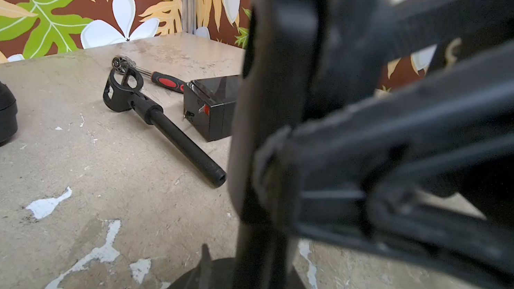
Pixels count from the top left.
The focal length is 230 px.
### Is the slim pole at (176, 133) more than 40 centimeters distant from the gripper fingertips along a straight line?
no

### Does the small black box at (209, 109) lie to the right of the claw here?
no

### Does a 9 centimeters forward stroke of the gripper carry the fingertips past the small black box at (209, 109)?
no

